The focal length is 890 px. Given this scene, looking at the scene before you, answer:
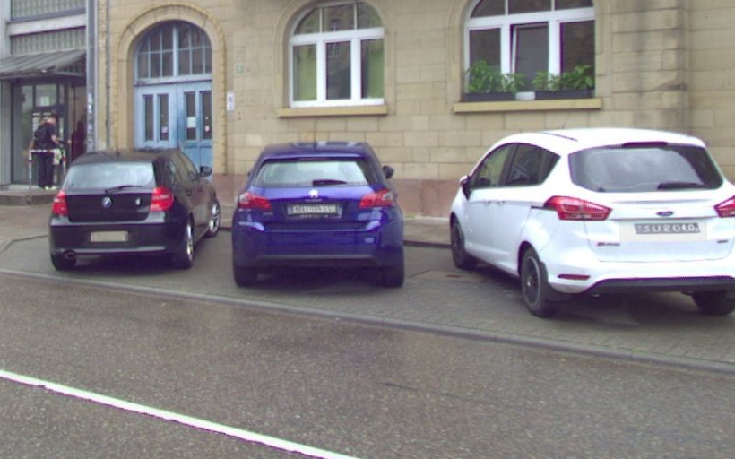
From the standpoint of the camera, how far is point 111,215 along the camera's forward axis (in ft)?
32.3

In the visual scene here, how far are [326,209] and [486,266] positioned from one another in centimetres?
259

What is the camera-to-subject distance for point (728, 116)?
13.2 m

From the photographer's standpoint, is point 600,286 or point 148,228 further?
point 148,228

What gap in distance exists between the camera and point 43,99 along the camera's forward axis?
65.8 ft

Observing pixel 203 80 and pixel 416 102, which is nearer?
pixel 416 102

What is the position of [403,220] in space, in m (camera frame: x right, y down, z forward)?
(0.32, -0.10, 9.23)

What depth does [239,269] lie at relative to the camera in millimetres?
9238

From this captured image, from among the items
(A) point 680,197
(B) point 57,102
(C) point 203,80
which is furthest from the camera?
(B) point 57,102

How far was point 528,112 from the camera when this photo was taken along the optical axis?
13939mm

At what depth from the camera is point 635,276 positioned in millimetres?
7682

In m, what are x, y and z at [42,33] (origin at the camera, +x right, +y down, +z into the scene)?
(-7.56, -4.43, 19.76)

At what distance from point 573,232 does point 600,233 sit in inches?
7.7

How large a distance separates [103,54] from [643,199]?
13742 mm

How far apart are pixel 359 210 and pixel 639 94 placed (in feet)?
19.5

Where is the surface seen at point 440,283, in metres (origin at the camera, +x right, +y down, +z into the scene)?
(0.71, 0.54, 9.87)

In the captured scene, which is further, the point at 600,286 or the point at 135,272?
the point at 135,272

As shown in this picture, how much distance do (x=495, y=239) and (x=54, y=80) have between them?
13925mm

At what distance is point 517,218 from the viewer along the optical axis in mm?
8763

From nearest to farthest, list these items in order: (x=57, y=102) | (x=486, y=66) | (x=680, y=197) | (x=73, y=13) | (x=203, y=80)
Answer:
(x=680, y=197), (x=486, y=66), (x=203, y=80), (x=73, y=13), (x=57, y=102)

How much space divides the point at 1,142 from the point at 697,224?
17158mm

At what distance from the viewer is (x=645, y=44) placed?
13140 millimetres

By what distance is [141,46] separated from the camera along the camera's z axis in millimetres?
18358
